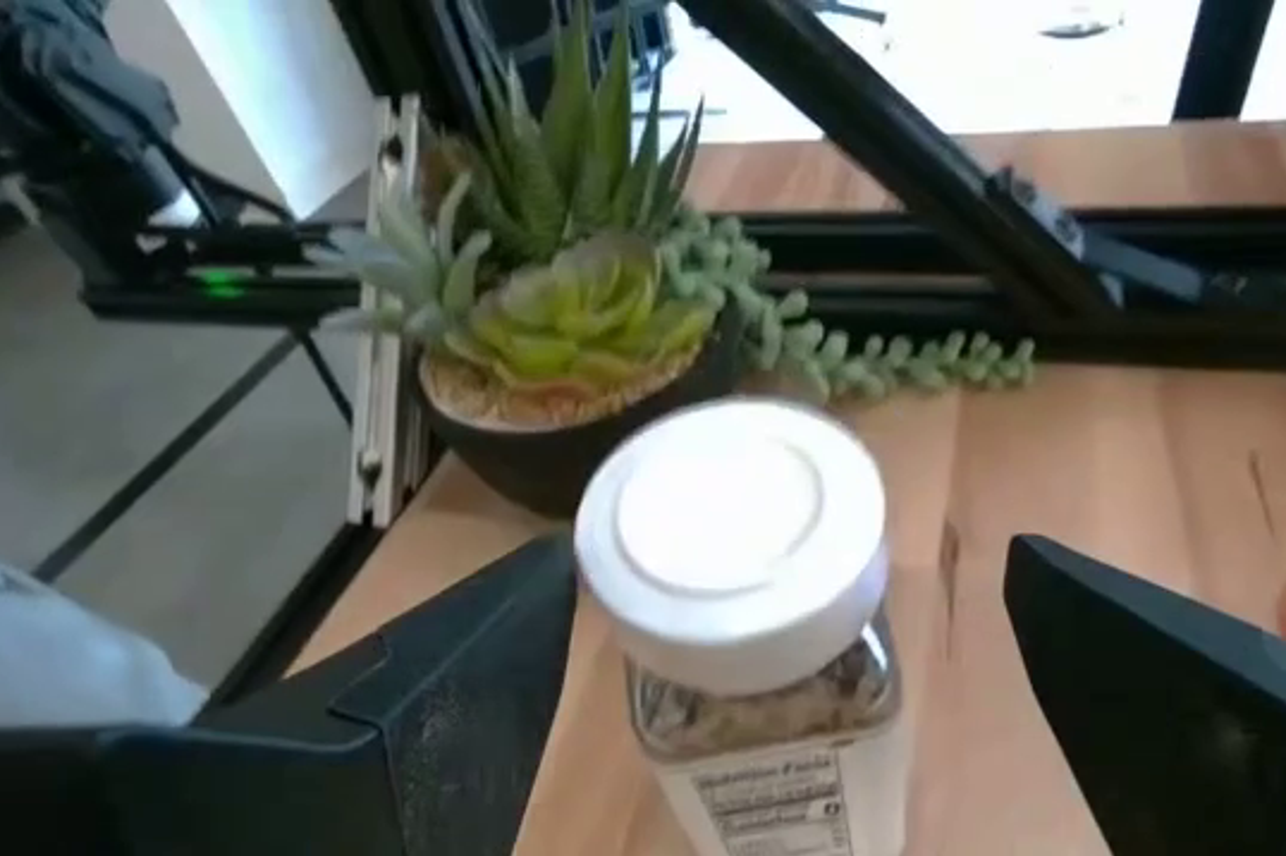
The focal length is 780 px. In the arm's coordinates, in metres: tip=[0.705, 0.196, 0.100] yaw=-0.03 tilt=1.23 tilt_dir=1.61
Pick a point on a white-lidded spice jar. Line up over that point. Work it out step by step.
White-lidded spice jar: at (739, 596)
Going straight down, the gripper lands at: (795, 566)
Error right in the picture: about -0.008 m
Error up in the picture: about -0.008 m
Picture right, in the arm's axes = (cos(yaw), sin(yaw)) = (cos(-0.03), sin(-0.03)) = (1.000, -0.030)
Picture up, in the arm's axes = (-sin(yaw), cos(yaw)) = (0.030, 1.000)
Move = error right * picture right + error up * picture up = -0.008 * (1.000, -0.030) + (-0.008) * (0.030, 1.000) = (-0.008, -0.008) m
Target = tip + move = (0.705, 0.196) + (-0.008, -0.008) = (0.697, 0.188) m
Length of the move = sqrt((-0.008)^2 + (-0.008)^2) = 0.011 m
Already lined up (within 0.02 m)? 0.011 < 0.02, so yes
